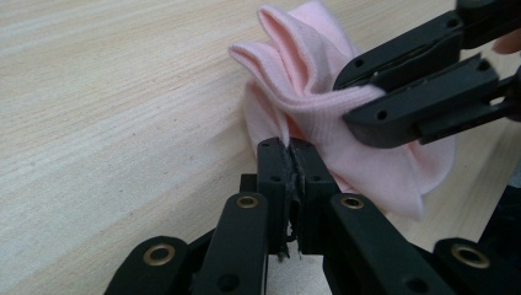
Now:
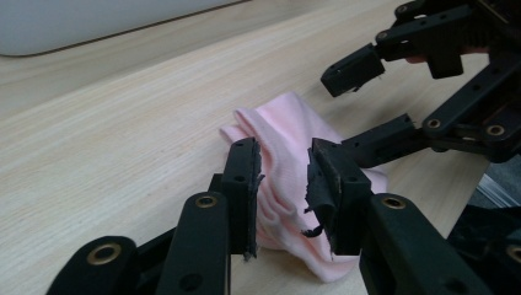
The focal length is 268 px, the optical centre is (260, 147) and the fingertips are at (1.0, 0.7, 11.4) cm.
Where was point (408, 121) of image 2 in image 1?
[486, 68]
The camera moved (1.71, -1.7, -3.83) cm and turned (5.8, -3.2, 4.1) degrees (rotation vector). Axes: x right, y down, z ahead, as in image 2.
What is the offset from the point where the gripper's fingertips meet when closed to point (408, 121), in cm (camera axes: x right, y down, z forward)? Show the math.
Same point in image 1: (486, 68)
Lens distortion: small
Corrected for the turn = (486, 68) rotated by (-5.8, 3.2, -4.1) degrees = (500, 77)
Parallax in x = 500 - 408 = 92 px
Pixels from centre = 500 - 260 = 240 px
Depth = (focal length × move right - pixels from centre × move ahead) / parallax = (268 × 1.71 - 240 × (-3.83)) / 92 = (458.28 - (-919.2)) / 92 = 1377.48 / 92 = 15.0 cm
Right of the camera = (x - centre x) × depth / focal length = (408 - 260) × 15.0 / 268 = 8.3 cm
Down from the camera = (y - centre y) × depth / focal length = (121 - 147) × 15.0 / 268 = -1.5 cm
Offset = (right, down, depth) - fingertips = (8.3, -1.5, 15.0) - (1.0, 0.7, 11.4) = (7.3, -2.2, 3.6) cm
Would the fingertips close on that exact spot? no
